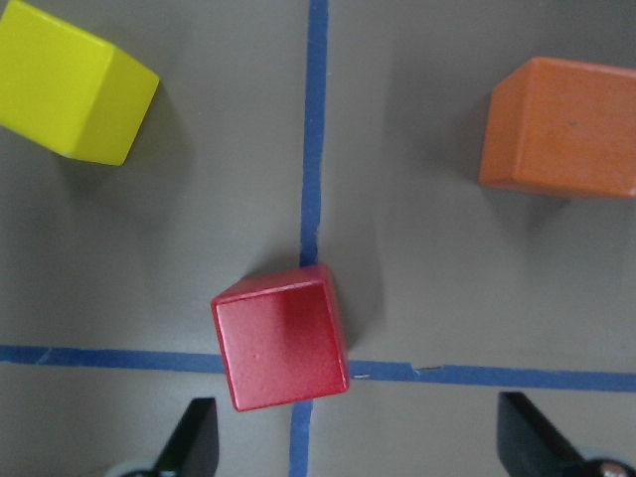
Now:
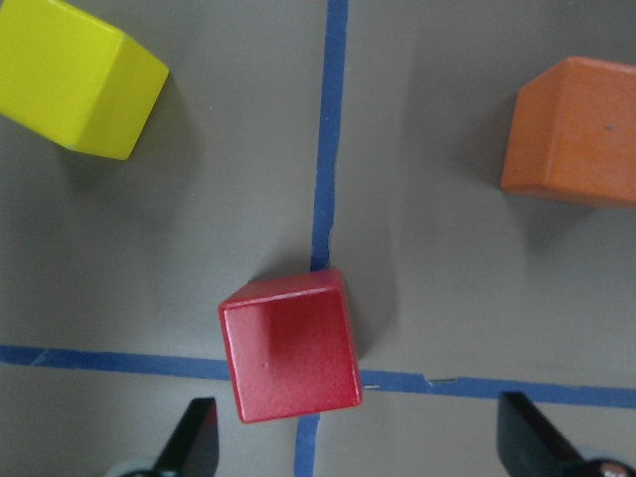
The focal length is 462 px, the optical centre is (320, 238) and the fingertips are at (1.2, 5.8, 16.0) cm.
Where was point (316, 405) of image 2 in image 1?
[305, 393]
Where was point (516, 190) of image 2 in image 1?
[492, 184]
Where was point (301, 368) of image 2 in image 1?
[291, 358]
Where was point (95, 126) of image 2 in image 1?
[90, 135]
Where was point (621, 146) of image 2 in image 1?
[585, 140]
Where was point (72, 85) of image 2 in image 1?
[67, 97]
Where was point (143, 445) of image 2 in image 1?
[145, 438]
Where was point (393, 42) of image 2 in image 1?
[372, 46]
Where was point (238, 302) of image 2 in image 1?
[229, 297]
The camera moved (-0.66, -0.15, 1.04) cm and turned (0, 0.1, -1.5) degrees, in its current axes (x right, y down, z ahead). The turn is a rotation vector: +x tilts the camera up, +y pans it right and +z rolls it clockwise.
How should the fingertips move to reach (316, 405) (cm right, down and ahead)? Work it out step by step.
In image 1: (305, 393)
Lens distortion: small
With the camera's turn undone = (305, 393) rotated by (0, -0.1, 1.5) degrees = (300, 393)
Parallax in x = 300 − 316 = -16 px
Pixels from centre = 300 − 320 = -20 px
Depth = (focal length × move right − pixels from centre × move ahead) ÷ parallax = (462 × (-0.66) − (-20) × 1.04) ÷ (-16) = (-304.92 − (-20.8)) ÷ (-16) = -284.12 ÷ (-16) = 17.8 cm
Right of the camera = (x − centre x) × depth ÷ focal length = (316 − 320) × 17.8 ÷ 462 = -0.2 cm
Down from the camera = (y − centre y) × depth ÷ focal length = (405 − 238) × 17.8 ÷ 462 = 6.4 cm
From the fingertips = (right, down, depth) − fingertips = (-0.2, 6.4, 17.8) − (1.2, 5.8, 16.0) = (-1.4, 0.6, 1.8) cm
Between the fingers? no
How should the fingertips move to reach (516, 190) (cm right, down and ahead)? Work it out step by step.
In image 1: (492, 184)
Lens distortion: small
With the camera's turn undone = (492, 184) rotated by (0, -0.1, 1.5) degrees = (492, 189)
Parallax in x = 492 − 516 = -24 px
Pixels from centre = 492 − 320 = 172 px
Depth = (focal length × move right − pixels from centre × move ahead) ÷ parallax = (462 × (-0.66) − 172 × 1.04) ÷ (-24) = (-304.92 − 178.88) ÷ (-24) = -483.8 ÷ (-24) = 20.2 cm
Right of the camera = (x − centre x) × depth ÷ focal length = (516 − 320) × 20.2 ÷ 462 = 8.6 cm
Down from the camera = (y − centre y) × depth ÷ focal length = (190 − 238) × 20.2 ÷ 462 = -2.1 cm
From the fingertips = (right, down, depth) − fingertips = (8.6, -2.1, 20.2) − (1.2, 5.8, 16.0) = (7.4, -7.9, 4.2) cm
Between the fingers? no
